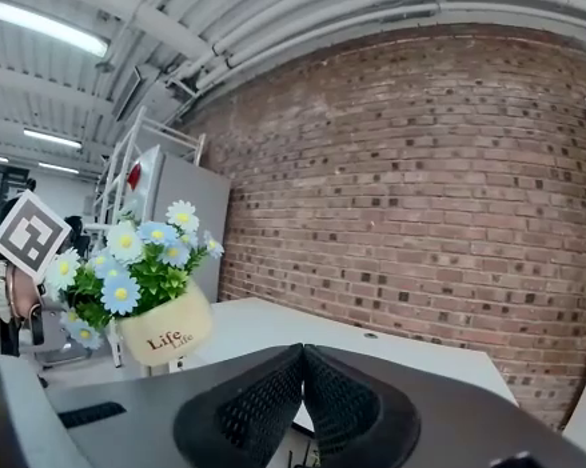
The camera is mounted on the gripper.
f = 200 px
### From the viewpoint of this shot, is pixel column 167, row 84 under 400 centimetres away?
Yes.

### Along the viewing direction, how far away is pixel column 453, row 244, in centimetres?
Measured from the camera, pixel column 453, row 244 is 67.3 centimetres away.

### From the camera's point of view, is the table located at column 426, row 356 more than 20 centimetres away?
Yes.

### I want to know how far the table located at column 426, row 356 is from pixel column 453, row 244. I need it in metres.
Pixel column 453, row 244 lies at a distance from the table located at column 426, row 356 of about 0.446 metres.

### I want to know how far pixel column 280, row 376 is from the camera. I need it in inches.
The estimated depth of pixel column 280, row 376 from the camera is 3.1 inches.

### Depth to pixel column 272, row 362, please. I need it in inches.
Along the camera's viewing axis, pixel column 272, row 362 is 3.3 inches out.

